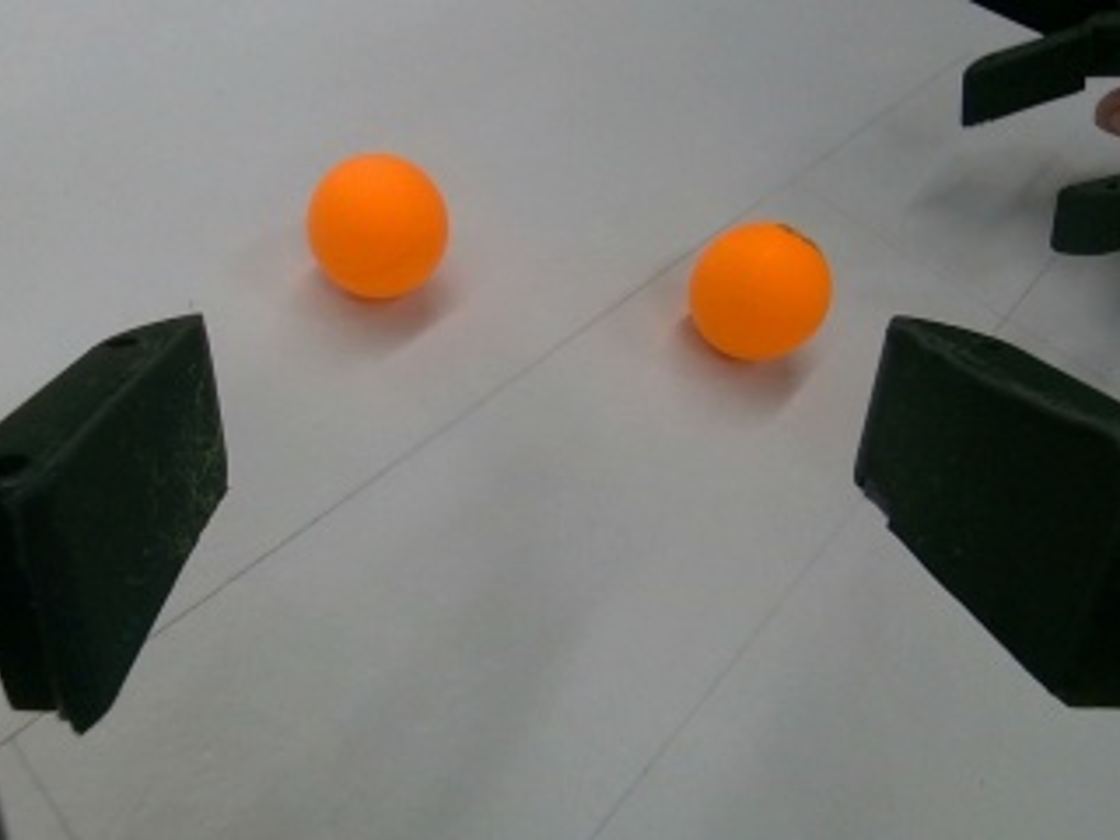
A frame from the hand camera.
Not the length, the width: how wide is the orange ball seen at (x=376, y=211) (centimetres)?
3.7
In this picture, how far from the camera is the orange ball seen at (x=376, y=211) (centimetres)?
20.1
